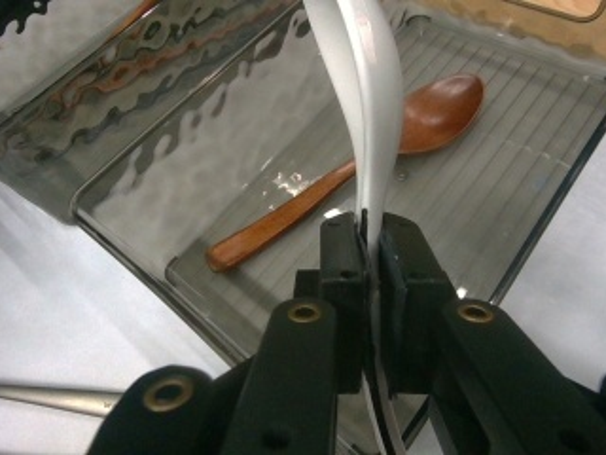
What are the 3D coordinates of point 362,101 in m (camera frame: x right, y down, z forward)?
(0.014, -0.029, 0.093)

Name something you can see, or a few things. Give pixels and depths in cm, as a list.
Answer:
- reddish-brown wooden spoon [436,116]: 22.3 cm

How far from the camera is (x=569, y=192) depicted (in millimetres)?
209

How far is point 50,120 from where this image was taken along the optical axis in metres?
0.216

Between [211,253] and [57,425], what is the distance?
10.9 cm

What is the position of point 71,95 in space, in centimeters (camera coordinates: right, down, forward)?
(-11.9, -6.8, 21.8)

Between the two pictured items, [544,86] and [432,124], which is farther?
[544,86]

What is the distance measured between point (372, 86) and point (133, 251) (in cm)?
15.0

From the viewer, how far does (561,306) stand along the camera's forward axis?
0.604ft

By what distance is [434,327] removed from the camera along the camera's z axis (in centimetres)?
7.2

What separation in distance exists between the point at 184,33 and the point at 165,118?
9.4 cm

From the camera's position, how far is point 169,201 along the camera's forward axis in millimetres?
211

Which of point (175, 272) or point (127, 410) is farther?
point (175, 272)

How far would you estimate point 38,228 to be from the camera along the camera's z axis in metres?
0.267

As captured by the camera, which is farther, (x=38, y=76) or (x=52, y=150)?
(x=38, y=76)

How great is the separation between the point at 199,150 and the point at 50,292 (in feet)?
0.407

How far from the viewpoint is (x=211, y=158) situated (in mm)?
218

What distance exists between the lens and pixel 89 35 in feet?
1.163
